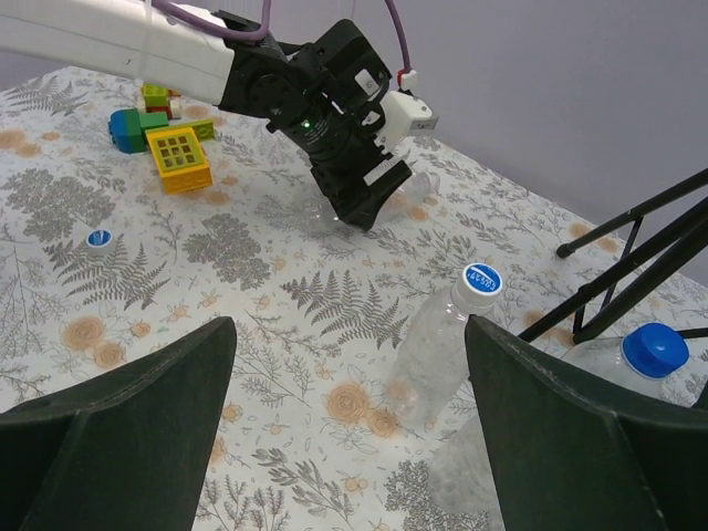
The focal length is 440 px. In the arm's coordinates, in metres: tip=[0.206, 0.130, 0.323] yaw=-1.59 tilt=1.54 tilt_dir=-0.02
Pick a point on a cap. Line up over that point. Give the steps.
Cap: pixel (655, 349)
Going straight down, the gripper lands at: (311, 503)
Error right in the picture ≈ 0.190 m
Error up in the picture ≈ 0.046 m
Picture right, in the arm's axes = (cos(yaw), sin(yaw)) = (cos(-1.59), sin(-1.59)) = (-0.019, -1.000)
Picture up, in the arm's axes = (-sin(yaw), cos(yaw)) = (1.000, -0.019)
Move = error right × picture right + error up × picture up = 0.190 × (-0.019, -1.000) + 0.046 × (1.000, -0.019) = (0.042, -0.191) m
New position = tip + move = (0.206, 0.130) + (0.042, -0.191) = (0.248, -0.061) m
Length of the move = √(0.042² + (-0.191)²) = 0.196 m
Lined up before the move (within 0.02 m)? 0.196 ≥ 0.02, so no
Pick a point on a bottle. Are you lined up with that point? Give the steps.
Bottle: pixel (428, 373)
Going straight down, the gripper lands at: (311, 503)
Error right in the picture ≈ 0.086 m
Error up in the picture ≈ 0.080 m
Picture right, in the arm's axes = (cos(yaw), sin(yaw)) = (cos(-1.59), sin(-1.59)) = (-0.019, -1.000)
Picture up, in the arm's axes = (-sin(yaw), cos(yaw)) = (1.000, -0.019)
Move = error right × picture right + error up × picture up = 0.086 × (-0.019, -1.000) + 0.080 × (1.000, -0.019) = (0.078, -0.088) m
New position = tip + move = (0.206, 0.130) + (0.078, -0.088) = (0.284, 0.042) m
Length of the move = √(0.078² + (-0.088)²) = 0.118 m
Lined up (within 0.02 m)? 0.118 ≥ 0.02, so no
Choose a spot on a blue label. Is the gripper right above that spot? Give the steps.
Blue label: pixel (482, 277)
Going straight down, the gripper lands at: (311, 503)
Error right in the picture ≈ 0.102 m
Error up in the picture ≈ 0.106 m
Picture right, in the arm's axes = (cos(yaw), sin(yaw)) = (cos(-1.59), sin(-1.59)) = (-0.019, -1.000)
Picture up, in the arm's axes = (-sin(yaw), cos(yaw)) = (1.000, -0.019)
Move = error right × picture right + error up × picture up = 0.102 × (-0.019, -1.000) + 0.106 × (1.000, -0.019) = (0.104, -0.104) m
New position = tip + move = (0.206, 0.130) + (0.104, -0.104) = (0.310, 0.026) m
Length of the move = √(0.104² + (-0.104)²) = 0.147 m
Lined up (within 0.02 m)? 0.147 ≥ 0.02, so no
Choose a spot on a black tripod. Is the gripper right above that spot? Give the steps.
Black tripod: pixel (684, 248)
Going straight down, the gripper lands at: (311, 503)
Error right in the picture ≈ 0.307 m
Error up in the picture ≈ 0.174 m
Picture right, in the arm's axes = (cos(yaw), sin(yaw)) = (cos(-1.59), sin(-1.59)) = (-0.019, -1.000)
Picture up, in the arm's axes = (-sin(yaw), cos(yaw)) = (1.000, -0.019)
Move = error right × picture right + error up × picture up = 0.307 × (-0.019, -1.000) + 0.174 × (1.000, -0.019) = (0.168, -0.310) m
New position = tip + move = (0.206, 0.130) + (0.168, -0.310) = (0.374, -0.180) m
Length of the move = √(0.168² + (-0.310)²) = 0.353 m
Lined up (within 0.02 m)? 0.353 ≥ 0.02, so no
